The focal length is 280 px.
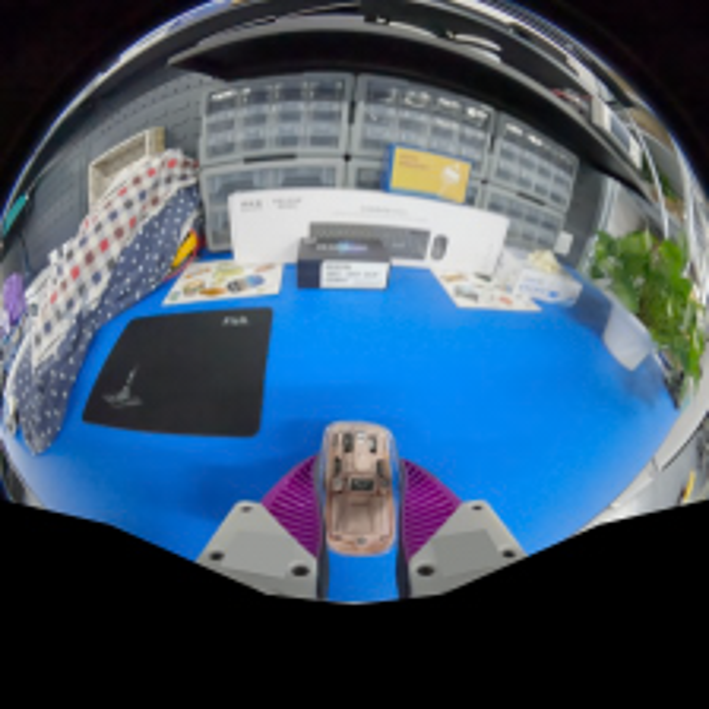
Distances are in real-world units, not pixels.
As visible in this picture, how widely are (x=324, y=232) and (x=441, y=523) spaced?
1.543 ft

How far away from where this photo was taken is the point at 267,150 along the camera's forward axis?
38.9 cm

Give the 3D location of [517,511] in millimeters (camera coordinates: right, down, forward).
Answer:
(150, 146, 191)

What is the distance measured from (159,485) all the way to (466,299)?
515 mm

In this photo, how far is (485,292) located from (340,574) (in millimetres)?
507

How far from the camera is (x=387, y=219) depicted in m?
0.45

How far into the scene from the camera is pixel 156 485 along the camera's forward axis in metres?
0.18

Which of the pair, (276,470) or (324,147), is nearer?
(276,470)

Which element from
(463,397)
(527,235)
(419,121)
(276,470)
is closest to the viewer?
(276,470)

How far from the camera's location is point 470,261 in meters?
0.53

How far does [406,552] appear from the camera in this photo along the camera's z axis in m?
0.07

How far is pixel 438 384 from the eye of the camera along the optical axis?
0.998ft

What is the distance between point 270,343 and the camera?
334mm

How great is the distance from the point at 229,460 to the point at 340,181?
0.49 m

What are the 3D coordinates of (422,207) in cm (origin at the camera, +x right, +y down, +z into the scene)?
(12.1, -26.2, 43.8)

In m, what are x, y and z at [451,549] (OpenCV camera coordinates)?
(0.031, 0.064, 0.069)

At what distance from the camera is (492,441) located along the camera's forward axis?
9.85 inches

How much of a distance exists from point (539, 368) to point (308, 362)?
32.3 cm

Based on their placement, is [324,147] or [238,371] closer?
[238,371]

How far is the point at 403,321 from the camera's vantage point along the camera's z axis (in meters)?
0.39

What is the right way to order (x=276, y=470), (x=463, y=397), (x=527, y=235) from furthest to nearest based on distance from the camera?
(x=527, y=235)
(x=463, y=397)
(x=276, y=470)

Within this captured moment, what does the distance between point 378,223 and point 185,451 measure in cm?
45.2

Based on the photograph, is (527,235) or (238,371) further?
(527,235)
